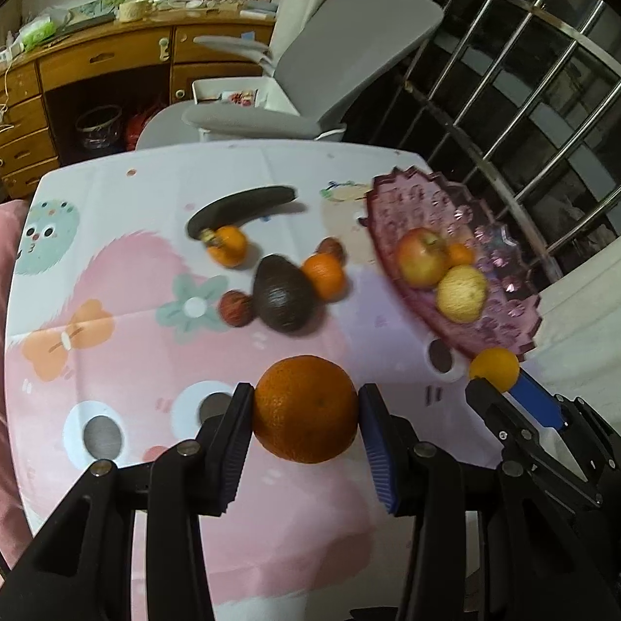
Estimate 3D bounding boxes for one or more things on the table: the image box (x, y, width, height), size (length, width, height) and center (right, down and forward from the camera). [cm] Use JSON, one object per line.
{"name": "brown lychee", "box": [218, 290, 37, 37], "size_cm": [3.0, 2.8, 2.7], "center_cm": [-6.8, 0.0, 27.0]}

